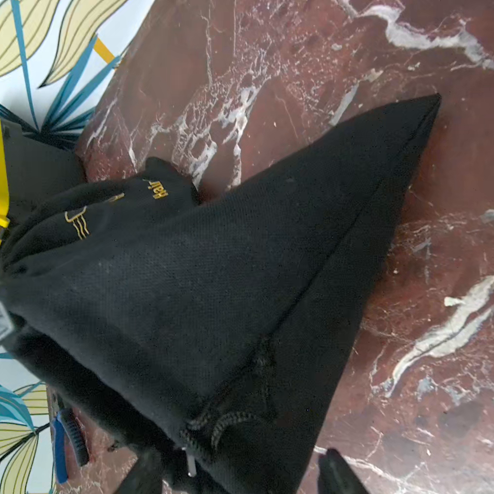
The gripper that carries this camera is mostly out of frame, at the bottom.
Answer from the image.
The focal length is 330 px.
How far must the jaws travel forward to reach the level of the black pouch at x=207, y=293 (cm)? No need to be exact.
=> Something like 5 cm.
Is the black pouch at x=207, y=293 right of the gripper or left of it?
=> That's left.
